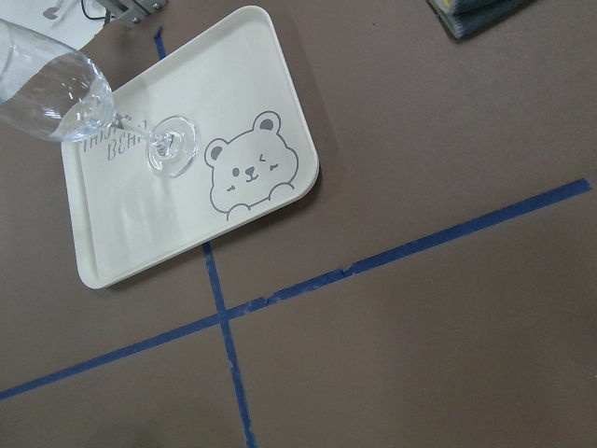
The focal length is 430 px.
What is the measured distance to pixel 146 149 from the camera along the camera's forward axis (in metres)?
0.491

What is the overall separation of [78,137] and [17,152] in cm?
31.4

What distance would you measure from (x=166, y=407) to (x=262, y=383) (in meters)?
0.113

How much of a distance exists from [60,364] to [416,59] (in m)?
0.503

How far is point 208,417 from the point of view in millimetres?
406

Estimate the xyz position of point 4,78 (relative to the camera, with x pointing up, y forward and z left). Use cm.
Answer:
(10.5, 31.2, 21.5)

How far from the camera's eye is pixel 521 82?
0.339m

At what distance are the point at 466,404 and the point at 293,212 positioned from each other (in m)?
0.212

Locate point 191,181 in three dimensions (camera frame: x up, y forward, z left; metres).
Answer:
(0.044, 0.459, 0.115)

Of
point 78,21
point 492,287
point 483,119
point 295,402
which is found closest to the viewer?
point 492,287

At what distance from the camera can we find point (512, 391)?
1.010 feet

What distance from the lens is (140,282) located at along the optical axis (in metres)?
0.468

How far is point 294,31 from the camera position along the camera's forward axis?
437mm

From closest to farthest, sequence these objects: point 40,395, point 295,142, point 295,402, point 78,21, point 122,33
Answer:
point 295,402
point 295,142
point 40,395
point 122,33
point 78,21

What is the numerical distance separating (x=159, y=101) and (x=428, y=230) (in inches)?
13.32

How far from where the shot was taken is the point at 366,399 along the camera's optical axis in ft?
1.145

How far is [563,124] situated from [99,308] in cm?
48.5

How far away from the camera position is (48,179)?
562 mm

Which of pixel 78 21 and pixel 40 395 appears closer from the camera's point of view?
pixel 40 395

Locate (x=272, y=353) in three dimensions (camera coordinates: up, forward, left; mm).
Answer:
(-118, 390, 24)

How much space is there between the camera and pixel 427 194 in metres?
0.355

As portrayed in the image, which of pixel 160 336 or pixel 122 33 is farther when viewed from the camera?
pixel 122 33

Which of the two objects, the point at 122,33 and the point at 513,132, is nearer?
the point at 513,132
